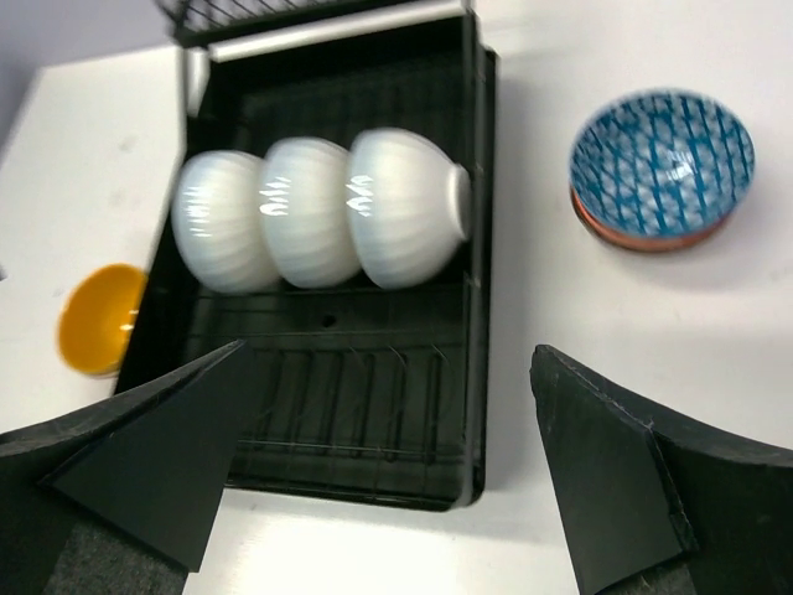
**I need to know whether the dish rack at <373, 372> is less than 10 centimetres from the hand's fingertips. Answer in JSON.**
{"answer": false}

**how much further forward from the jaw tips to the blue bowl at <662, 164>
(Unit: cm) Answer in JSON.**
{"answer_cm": 24.8}

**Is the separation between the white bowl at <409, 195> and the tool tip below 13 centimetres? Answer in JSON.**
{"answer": false}

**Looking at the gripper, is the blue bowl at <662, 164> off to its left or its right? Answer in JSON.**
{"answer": "right"}

